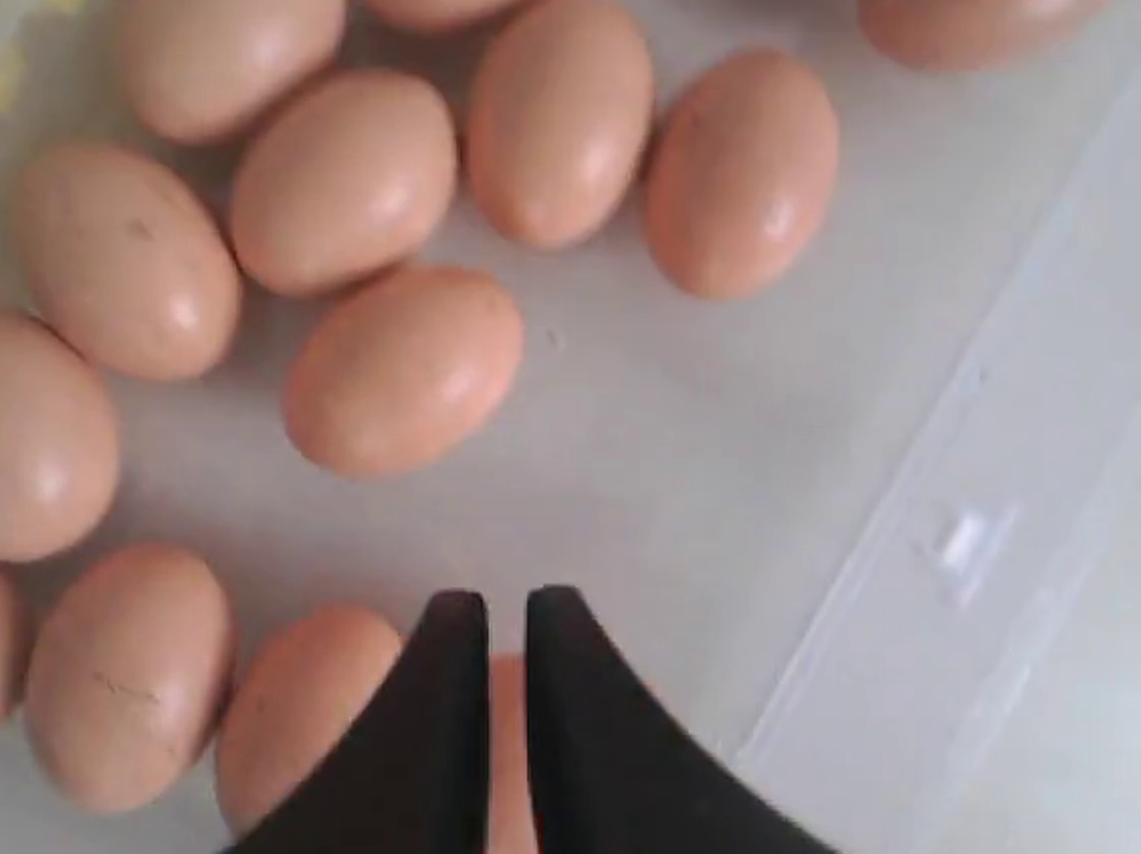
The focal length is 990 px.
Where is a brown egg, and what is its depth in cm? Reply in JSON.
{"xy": [7, 424], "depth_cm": 20.3}
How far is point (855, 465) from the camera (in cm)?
26.1
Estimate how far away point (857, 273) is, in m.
0.26
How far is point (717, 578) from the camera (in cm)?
25.9
